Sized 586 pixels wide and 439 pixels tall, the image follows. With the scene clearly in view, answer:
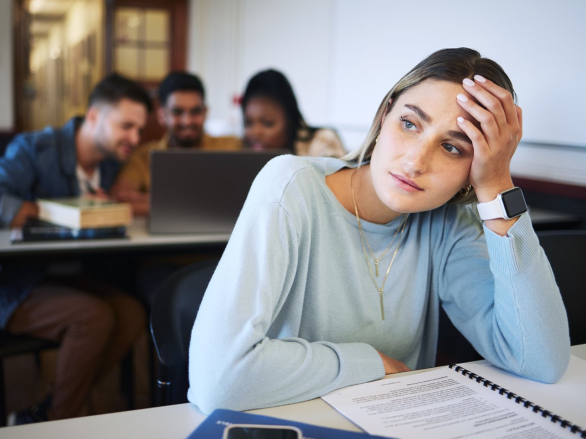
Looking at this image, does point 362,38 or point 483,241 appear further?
point 362,38

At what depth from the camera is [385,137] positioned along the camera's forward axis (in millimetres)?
1019

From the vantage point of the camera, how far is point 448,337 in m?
1.85

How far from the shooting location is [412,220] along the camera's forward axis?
1182 millimetres

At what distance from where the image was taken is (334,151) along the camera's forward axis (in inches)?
105

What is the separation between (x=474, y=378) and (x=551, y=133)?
1.53 m

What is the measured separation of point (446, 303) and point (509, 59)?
1361mm

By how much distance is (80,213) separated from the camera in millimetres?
1786

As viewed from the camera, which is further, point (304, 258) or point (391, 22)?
point (391, 22)

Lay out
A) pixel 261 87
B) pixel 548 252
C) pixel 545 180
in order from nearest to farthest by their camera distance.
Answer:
pixel 548 252 → pixel 545 180 → pixel 261 87

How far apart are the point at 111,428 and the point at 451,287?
2.43 ft

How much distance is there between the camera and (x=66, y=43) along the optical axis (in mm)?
5977

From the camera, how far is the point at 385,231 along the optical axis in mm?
1139

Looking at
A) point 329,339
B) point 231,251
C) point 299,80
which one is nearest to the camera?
point 231,251

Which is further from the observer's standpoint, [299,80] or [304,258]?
[299,80]

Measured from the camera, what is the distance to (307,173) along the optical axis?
106 centimetres

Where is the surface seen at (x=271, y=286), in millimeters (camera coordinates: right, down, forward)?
(-35, 106, 868)

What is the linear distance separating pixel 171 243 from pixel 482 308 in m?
1.08

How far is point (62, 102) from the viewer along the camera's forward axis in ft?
19.4

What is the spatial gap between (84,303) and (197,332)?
45.2 inches

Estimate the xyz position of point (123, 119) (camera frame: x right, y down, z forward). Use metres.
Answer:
(-0.73, -0.43, 2.33)

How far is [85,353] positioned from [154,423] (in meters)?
1.20

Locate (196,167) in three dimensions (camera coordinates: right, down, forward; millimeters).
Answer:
(-333, -180, 1873)
